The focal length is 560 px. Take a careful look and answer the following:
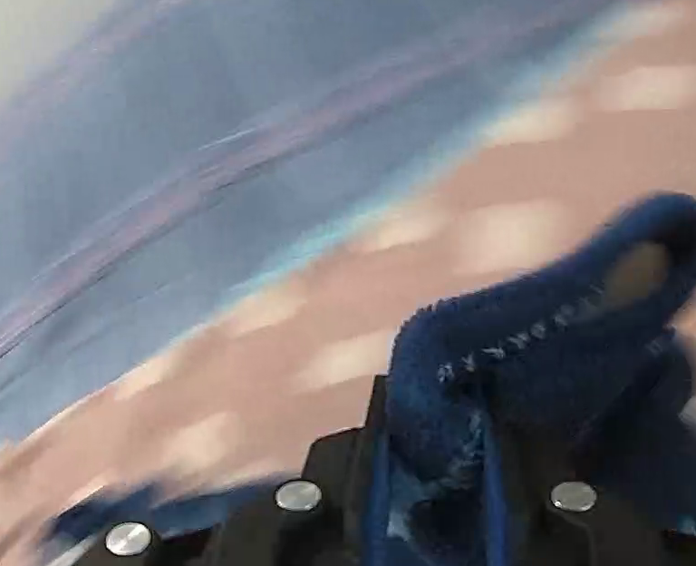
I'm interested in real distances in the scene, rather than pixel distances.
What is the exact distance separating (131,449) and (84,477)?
0.302ft

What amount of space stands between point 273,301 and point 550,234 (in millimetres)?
358

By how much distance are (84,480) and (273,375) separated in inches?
12.20

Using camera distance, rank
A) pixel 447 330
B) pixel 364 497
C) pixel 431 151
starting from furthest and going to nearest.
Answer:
pixel 431 151
pixel 447 330
pixel 364 497

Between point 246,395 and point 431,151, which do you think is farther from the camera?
point 431,151

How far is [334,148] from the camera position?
31.40 inches

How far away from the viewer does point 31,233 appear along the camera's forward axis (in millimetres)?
896

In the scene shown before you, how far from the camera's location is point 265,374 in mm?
610

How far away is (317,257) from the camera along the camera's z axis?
697 mm

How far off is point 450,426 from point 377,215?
593mm

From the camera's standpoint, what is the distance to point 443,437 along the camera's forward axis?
0.104 metres

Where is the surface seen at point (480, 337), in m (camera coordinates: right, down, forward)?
(0.026, 0.011, 0.109)

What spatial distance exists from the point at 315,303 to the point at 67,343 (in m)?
0.512

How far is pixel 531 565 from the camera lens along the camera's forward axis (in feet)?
0.220

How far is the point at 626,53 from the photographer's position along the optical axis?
50.1 cm

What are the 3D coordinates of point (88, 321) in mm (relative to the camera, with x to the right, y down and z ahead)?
(-440, 69, 867)

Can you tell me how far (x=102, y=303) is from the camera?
2.829 feet

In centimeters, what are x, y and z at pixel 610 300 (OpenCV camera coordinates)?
(5.8, 0.4, 11.5)

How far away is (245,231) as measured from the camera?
80.8 centimetres

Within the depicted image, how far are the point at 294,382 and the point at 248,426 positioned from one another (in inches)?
2.62

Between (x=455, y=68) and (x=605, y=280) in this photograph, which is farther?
(x=455, y=68)

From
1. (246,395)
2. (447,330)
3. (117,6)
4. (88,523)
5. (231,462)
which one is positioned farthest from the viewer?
(117,6)

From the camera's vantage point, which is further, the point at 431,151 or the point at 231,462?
the point at 431,151
